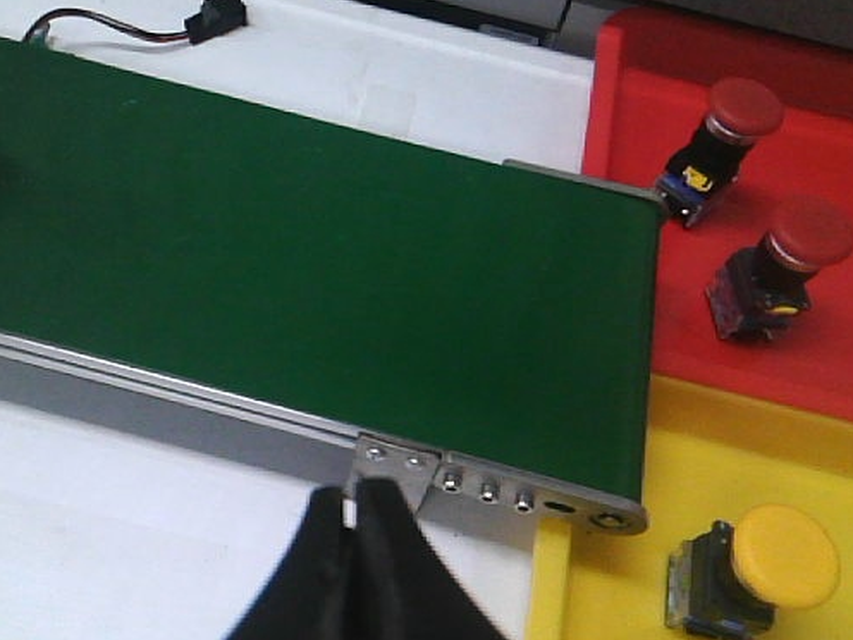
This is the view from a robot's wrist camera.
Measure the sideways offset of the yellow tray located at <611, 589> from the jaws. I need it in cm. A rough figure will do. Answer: right 11 cm
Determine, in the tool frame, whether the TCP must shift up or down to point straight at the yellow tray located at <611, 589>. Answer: down
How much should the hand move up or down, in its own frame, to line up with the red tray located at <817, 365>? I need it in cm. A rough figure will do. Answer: down 10 cm
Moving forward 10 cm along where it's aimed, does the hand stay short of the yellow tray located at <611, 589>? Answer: yes
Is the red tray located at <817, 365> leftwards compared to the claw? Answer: no
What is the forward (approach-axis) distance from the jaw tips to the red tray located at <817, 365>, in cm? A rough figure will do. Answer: 30 cm
